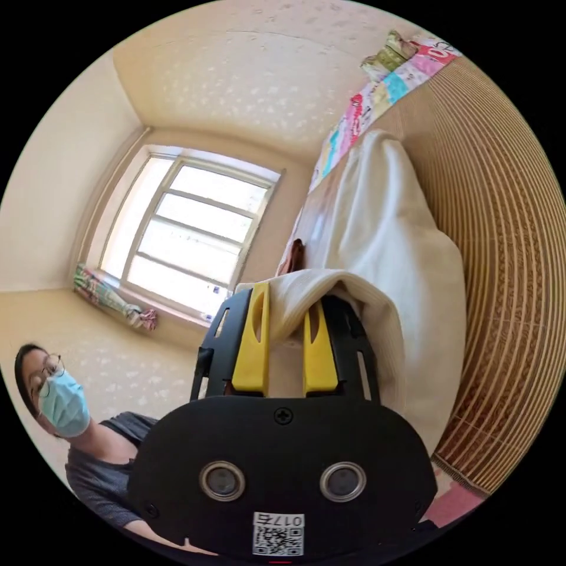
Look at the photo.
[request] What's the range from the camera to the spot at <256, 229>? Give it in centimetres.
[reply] Looks like 145.8 cm.
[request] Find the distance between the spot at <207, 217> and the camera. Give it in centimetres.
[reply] About 156.2 cm from the camera.
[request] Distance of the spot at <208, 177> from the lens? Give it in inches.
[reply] I'd say 60.6 in.
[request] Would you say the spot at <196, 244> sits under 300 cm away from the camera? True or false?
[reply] True.
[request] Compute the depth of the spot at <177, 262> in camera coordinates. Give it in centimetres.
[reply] 152.1 cm or so.
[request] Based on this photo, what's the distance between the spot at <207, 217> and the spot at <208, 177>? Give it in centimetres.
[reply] Just about 52.3 cm.
